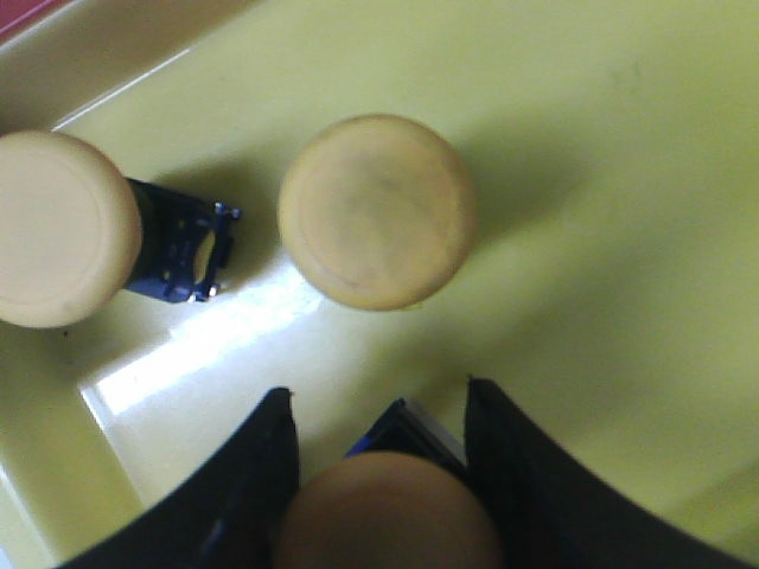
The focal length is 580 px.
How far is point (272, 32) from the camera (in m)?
0.19
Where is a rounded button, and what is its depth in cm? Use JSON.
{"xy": [69, 213], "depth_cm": 11.4}
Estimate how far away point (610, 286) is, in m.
0.19
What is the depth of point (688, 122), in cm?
18.5
